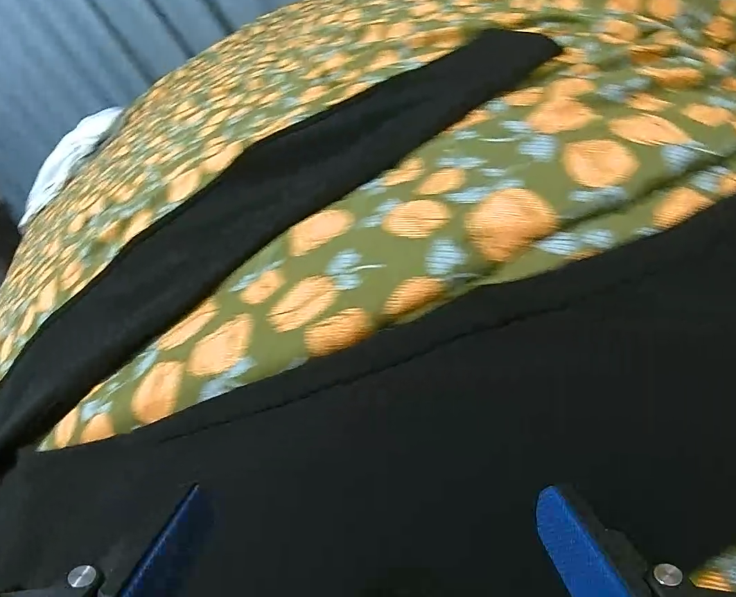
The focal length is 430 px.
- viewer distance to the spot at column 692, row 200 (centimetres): 18.6
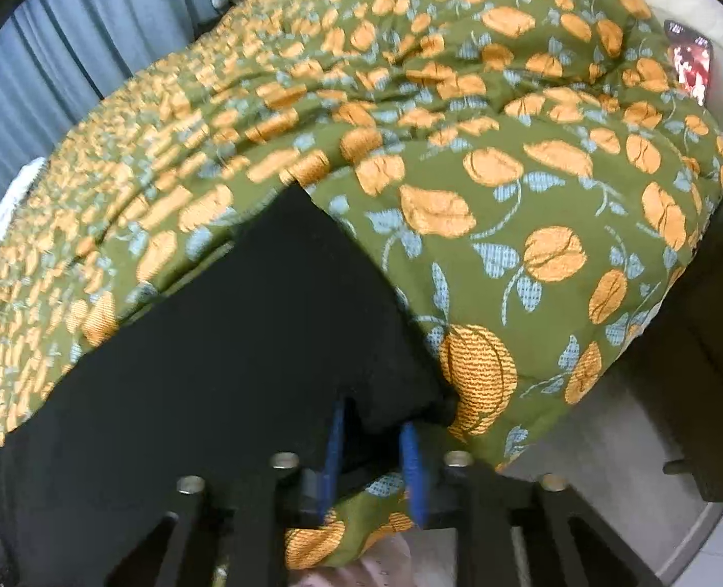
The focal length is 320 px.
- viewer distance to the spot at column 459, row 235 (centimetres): 14.3
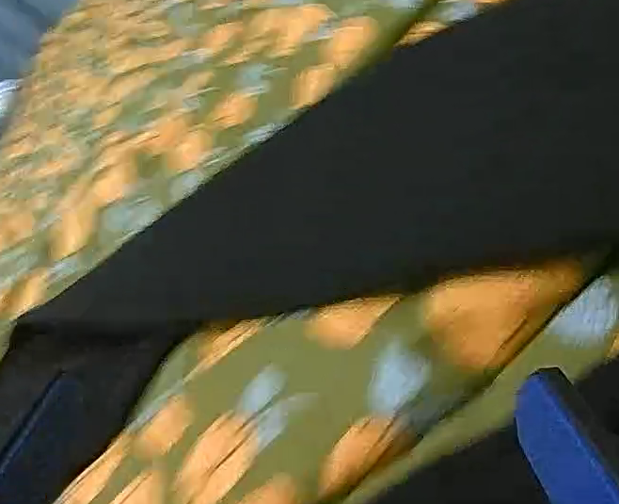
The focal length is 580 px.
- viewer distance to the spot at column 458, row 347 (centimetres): 16.8
